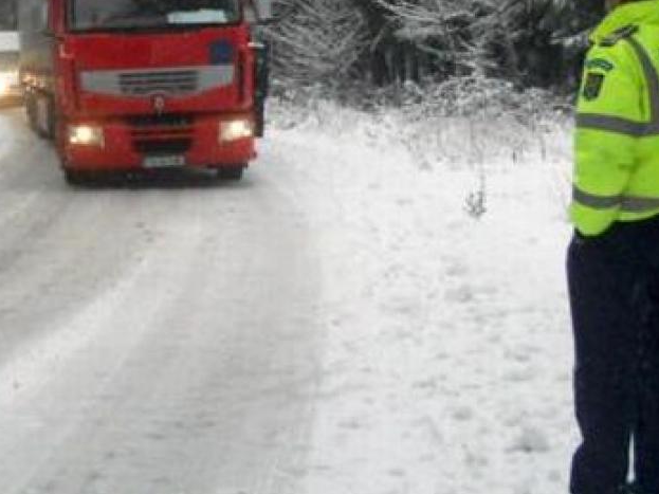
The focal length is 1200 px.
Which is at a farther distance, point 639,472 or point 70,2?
point 70,2

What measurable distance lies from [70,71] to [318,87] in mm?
18988

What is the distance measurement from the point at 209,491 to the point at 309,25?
32.1 metres

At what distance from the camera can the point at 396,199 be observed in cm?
1388

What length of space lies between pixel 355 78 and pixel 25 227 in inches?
1021

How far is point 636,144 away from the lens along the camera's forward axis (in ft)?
14.0

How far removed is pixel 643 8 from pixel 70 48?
1237 centimetres

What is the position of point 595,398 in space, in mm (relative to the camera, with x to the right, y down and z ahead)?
(969, 554, 4477)

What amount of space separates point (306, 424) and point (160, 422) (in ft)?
2.52

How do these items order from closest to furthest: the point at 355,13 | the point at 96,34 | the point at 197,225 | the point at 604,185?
the point at 604,185 < the point at 197,225 < the point at 96,34 < the point at 355,13

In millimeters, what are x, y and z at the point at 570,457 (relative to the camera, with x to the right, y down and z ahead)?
(1063, 931, 5395)

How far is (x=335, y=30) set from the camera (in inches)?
1402

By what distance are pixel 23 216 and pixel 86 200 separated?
146 centimetres

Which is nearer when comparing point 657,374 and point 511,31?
point 657,374

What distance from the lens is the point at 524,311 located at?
812 centimetres

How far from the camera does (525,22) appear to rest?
2784 centimetres

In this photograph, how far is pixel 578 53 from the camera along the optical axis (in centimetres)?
2454

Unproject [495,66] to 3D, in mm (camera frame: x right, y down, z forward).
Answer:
(3837, -4197, 28351)

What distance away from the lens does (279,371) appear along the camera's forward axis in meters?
7.23

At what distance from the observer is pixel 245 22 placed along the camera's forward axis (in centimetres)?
1621

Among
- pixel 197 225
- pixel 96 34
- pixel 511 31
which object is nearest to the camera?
pixel 197 225

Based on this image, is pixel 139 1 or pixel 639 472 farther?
pixel 139 1

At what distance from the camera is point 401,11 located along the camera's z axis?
31.2 metres
